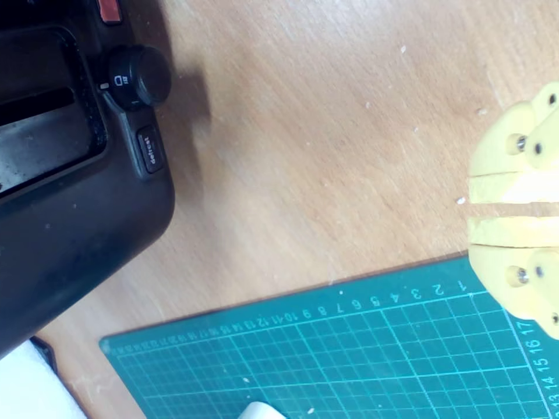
The black dial less wide than 9 centimetres? Write 1 for yes and 0 for no.
1
How far away does the black dial sit from the point where this was shot? A rough figure will do.
25 centimetres
